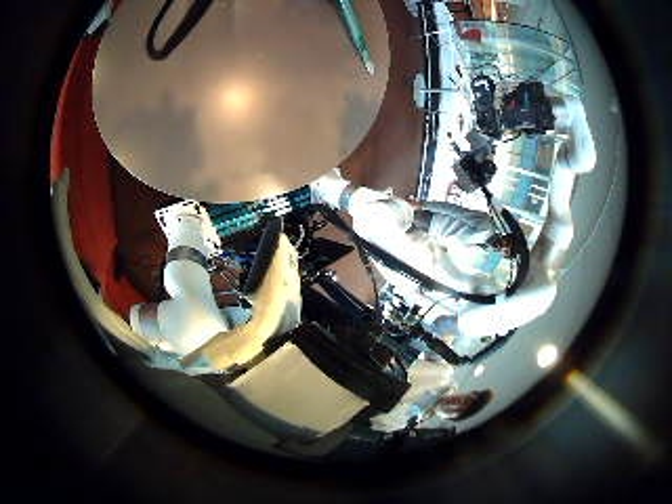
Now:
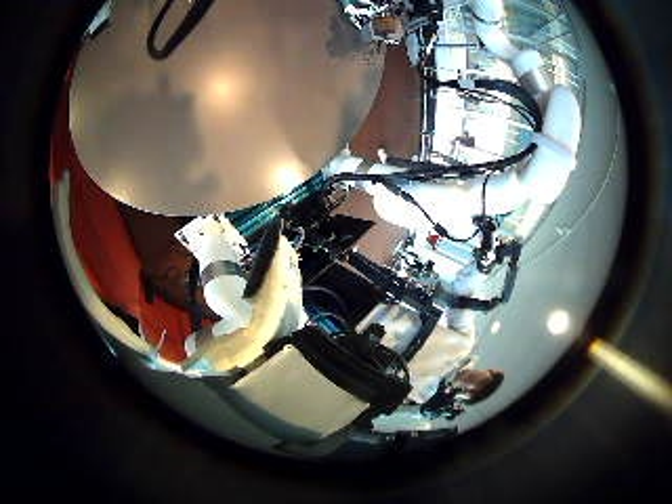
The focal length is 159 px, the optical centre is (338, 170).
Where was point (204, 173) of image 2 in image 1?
[196, 158]
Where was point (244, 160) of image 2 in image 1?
[235, 157]
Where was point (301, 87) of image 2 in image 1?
[301, 102]
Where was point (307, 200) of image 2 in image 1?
[290, 215]
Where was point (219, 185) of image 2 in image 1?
[207, 174]
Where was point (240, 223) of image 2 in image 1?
[219, 221]
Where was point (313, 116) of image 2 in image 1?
[308, 131]
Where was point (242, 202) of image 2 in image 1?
[224, 197]
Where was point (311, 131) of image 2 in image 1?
[304, 144]
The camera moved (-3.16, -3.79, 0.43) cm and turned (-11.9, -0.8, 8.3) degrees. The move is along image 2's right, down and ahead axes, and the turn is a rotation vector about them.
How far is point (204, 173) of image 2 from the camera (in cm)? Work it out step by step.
In image 1: (196, 158)
Lens distortion: too large to triangulate
Depth ≈ 23.5 cm
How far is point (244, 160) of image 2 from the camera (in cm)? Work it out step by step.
In image 1: (235, 157)
Lens distortion: too large to triangulate
Depth ≈ 28.4 cm
